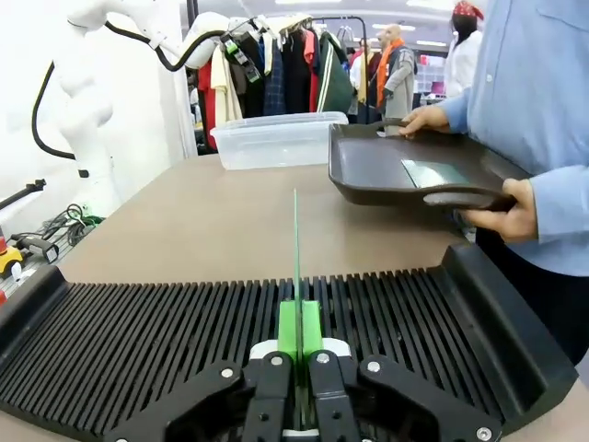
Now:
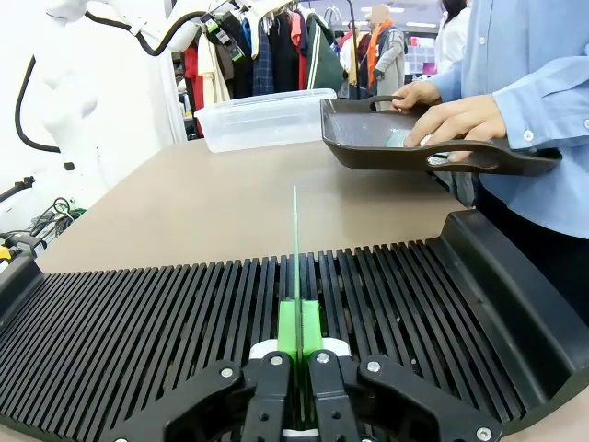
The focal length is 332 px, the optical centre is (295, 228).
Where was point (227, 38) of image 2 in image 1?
[245, 59]
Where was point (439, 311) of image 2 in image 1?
[435, 333]
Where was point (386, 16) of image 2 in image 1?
[397, 35]
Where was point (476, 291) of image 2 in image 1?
[469, 317]
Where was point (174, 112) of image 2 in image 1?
[185, 125]
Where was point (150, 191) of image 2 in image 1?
[165, 205]
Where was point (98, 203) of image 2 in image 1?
[114, 215]
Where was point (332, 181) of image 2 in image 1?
[339, 207]
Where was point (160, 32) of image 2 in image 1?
[179, 48]
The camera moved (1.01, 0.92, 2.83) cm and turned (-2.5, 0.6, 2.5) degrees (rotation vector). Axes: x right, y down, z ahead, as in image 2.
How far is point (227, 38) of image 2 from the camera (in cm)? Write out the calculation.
In image 1: (245, 59)
Lens distortion: too large to triangulate
Estimated depth: about 70.4 cm
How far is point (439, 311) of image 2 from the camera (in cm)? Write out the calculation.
In image 1: (435, 333)
Lens distortion: too large to triangulate
Estimated depth: about 20.2 cm
